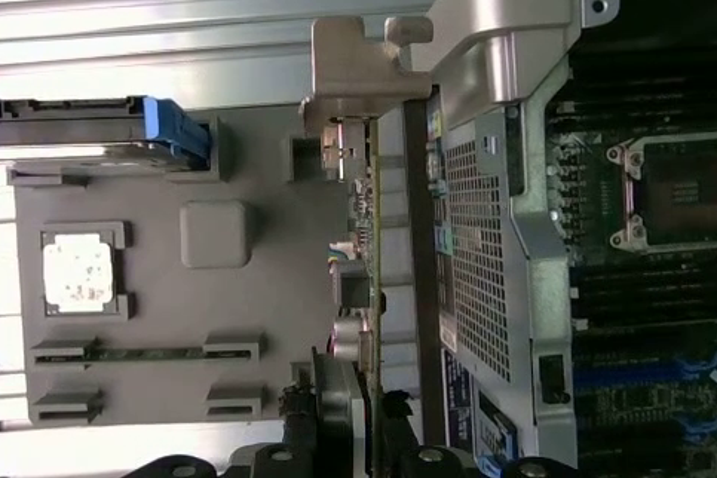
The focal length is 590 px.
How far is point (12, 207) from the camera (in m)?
0.390
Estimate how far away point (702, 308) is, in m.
0.380
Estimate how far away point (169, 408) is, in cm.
39.5
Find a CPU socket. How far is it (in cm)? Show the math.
Location: (688, 201)
Edge pixels: (680, 135), (684, 250)
Span in pixels = √((684 - 680)² + (250 - 135)²) = 115 px
Actual span ≈ 7.4 cm
Depth = focal length · actual span / span in pixels = 590 · 7.4 / 115 = 38.0 cm
